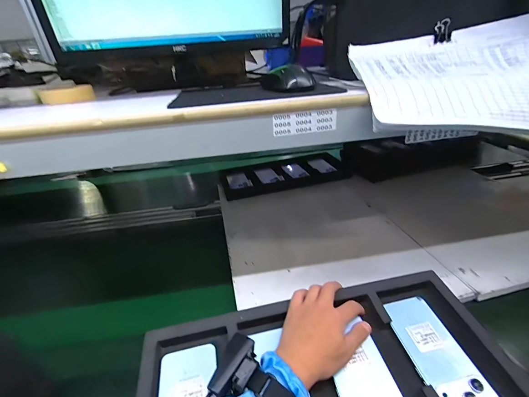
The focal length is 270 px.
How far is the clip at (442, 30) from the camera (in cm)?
40.1
